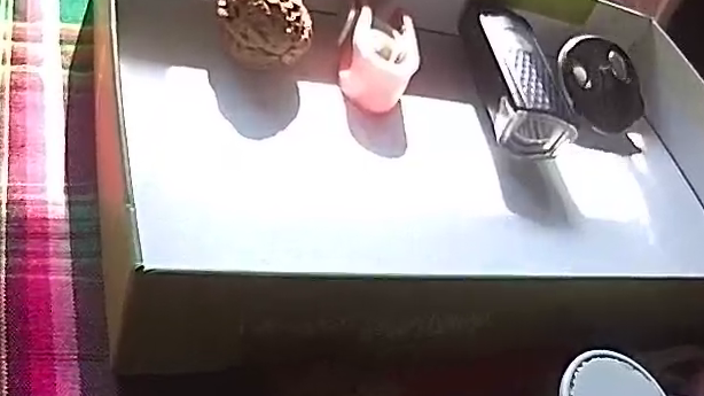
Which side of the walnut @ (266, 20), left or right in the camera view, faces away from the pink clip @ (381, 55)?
Left

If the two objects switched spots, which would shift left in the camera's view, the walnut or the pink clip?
The pink clip

